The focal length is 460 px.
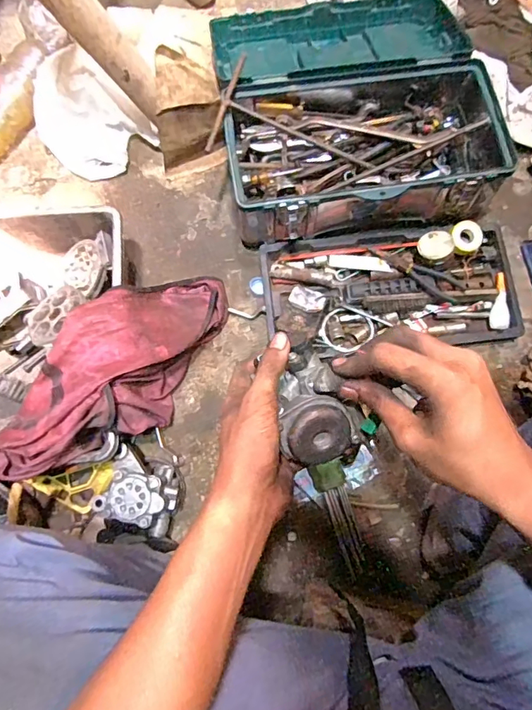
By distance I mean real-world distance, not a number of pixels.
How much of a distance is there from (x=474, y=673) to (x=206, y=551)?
27.3 cm

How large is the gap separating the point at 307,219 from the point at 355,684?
2.022 ft

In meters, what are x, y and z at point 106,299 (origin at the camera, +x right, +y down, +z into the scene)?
(-0.225, -0.079, 0.650)

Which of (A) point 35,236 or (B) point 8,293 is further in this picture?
(A) point 35,236

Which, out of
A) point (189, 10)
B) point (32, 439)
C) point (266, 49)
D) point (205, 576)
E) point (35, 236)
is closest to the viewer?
point (205, 576)

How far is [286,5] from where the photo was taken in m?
0.93

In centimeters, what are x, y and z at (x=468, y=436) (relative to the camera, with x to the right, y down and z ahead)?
(12.7, 5.1, 28.3)

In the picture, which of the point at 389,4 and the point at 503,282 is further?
the point at 389,4

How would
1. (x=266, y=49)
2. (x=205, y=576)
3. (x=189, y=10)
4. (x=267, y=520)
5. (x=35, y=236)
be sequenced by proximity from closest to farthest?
(x=205, y=576)
(x=267, y=520)
(x=35, y=236)
(x=266, y=49)
(x=189, y=10)

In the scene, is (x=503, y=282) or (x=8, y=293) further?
(x=503, y=282)

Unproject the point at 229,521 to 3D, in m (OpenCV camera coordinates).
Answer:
(-0.024, 0.113, 0.312)

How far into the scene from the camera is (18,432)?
0.61m

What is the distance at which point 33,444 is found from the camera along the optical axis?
614 millimetres

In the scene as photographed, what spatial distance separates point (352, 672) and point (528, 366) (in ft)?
1.84

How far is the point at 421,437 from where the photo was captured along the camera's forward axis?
297mm

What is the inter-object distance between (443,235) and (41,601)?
71.8cm

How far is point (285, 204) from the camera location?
0.69 meters

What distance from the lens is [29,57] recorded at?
854 mm

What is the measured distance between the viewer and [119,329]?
64.0 centimetres

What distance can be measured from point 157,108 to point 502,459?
2.358ft

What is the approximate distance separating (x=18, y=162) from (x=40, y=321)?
389 mm

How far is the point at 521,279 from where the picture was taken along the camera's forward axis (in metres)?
0.82

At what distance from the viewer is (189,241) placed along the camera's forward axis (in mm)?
833
